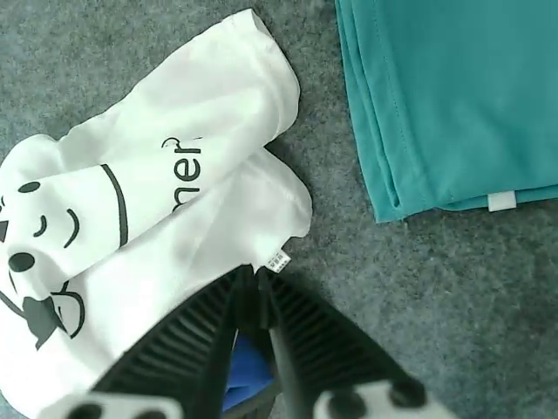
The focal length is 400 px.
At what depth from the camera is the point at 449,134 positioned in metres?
0.200

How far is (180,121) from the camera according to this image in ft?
0.625

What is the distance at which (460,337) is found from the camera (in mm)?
236

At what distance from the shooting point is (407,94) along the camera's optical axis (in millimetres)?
197

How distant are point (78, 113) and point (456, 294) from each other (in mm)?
235

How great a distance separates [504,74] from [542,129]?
0.034 m

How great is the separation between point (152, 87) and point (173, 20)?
0.116 ft

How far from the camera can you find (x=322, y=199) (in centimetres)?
22.4

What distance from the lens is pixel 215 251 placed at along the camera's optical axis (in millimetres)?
184

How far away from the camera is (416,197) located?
20.4 cm

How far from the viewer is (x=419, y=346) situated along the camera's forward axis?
24.1cm

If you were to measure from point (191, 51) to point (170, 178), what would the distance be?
0.224 feet

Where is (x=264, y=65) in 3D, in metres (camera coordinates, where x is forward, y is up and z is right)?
(0.190, 0.067, -0.003)

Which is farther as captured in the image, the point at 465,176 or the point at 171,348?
the point at 465,176

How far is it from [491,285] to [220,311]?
0.181 m

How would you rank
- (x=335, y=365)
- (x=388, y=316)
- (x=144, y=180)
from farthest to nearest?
(x=388, y=316) > (x=144, y=180) > (x=335, y=365)

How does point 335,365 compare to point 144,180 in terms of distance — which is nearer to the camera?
point 335,365

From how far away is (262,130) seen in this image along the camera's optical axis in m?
0.186

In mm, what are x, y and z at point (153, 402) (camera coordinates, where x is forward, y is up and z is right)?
(74, -37, -22)

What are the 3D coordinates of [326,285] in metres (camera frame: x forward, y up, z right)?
(0.238, -0.047, 0.033)

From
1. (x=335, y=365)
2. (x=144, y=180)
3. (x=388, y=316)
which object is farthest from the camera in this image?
(x=388, y=316)

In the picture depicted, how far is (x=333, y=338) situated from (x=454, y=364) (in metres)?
0.183

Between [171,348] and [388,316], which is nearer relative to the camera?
[171,348]
